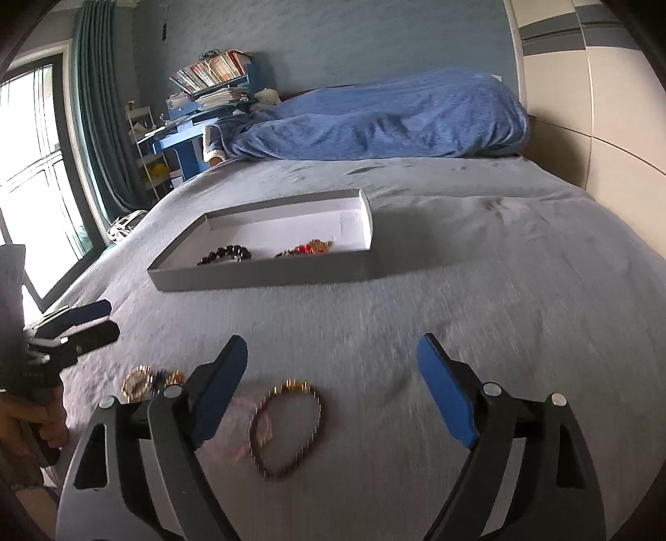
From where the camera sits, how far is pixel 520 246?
0.891 feet

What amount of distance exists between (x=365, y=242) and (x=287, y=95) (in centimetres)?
170.6

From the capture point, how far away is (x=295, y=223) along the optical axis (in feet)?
1.335

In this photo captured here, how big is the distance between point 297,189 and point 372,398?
515mm

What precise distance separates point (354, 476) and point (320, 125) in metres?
1.095

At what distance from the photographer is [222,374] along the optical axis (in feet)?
0.282

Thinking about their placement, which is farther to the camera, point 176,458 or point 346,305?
point 346,305

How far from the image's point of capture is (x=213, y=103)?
1088mm

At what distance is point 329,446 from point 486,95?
3.622 ft

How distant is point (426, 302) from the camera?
0.740ft

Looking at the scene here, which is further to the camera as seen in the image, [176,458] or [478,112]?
[478,112]

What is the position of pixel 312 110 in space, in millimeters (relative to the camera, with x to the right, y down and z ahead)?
(-83, -791, 1066)

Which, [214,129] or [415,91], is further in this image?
[214,129]

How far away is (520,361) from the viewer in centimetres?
15.2

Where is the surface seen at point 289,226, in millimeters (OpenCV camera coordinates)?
(-64, -75, 400)

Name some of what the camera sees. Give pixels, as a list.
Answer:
- dark bead bracelet [287, 428]
- thin pink string [242, 428]
- window [29, 174]

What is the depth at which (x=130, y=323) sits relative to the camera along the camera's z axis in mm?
256

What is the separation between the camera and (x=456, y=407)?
0.069 m
